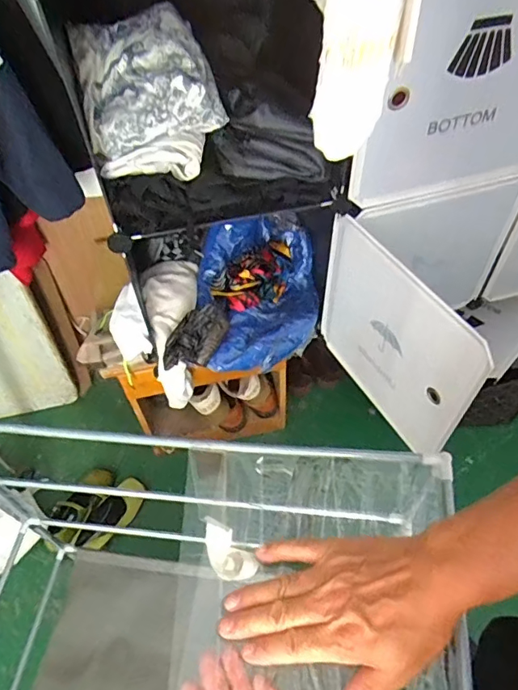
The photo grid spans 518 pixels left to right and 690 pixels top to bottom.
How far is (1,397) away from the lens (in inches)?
61.97

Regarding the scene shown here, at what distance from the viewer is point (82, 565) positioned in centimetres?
96.2

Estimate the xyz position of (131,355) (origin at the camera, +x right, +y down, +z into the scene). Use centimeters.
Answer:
(-26.7, 2.1, 105.1)

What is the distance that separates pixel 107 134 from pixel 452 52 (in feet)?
1.55

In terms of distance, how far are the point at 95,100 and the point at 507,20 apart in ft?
1.83

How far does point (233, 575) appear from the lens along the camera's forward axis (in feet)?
2.53

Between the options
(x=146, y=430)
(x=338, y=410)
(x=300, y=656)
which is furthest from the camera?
(x=338, y=410)

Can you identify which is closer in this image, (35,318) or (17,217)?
(17,217)

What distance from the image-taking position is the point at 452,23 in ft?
2.00

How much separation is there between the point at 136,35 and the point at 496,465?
1406 millimetres

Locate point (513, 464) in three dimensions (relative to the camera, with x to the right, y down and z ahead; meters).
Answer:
(0.748, 0.352, 1.470)

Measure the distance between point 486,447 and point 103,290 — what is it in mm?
1177

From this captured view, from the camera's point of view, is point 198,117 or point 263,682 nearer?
point 263,682

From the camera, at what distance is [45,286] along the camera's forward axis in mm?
1476

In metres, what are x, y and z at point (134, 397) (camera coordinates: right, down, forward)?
(-0.303, 0.129, 1.224)

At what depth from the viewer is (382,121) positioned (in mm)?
706

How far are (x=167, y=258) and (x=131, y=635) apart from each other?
0.73 m

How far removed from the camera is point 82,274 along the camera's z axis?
4.824 feet

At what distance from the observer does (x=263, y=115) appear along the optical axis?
74.2 centimetres

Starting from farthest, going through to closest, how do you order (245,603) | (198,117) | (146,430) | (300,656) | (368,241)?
(146,430), (368,241), (198,117), (245,603), (300,656)

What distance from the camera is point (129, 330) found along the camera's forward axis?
3.425 ft

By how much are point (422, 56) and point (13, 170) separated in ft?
2.54
